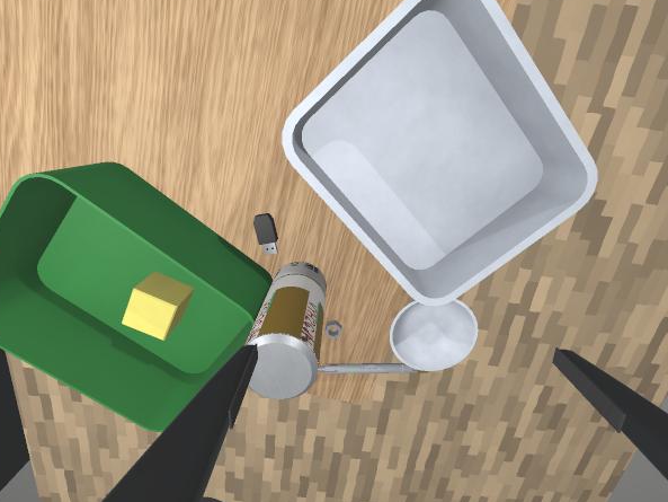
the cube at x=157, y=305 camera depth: 31.9cm
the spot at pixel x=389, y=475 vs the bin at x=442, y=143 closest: The bin at x=442, y=143
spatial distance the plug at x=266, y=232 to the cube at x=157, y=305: 11.6cm
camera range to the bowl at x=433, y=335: 36.8cm
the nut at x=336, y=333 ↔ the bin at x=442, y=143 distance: 21.2cm
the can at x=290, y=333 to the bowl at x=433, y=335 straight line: 19.7cm
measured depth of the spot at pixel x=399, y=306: 36.2cm
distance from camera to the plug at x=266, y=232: 32.8cm
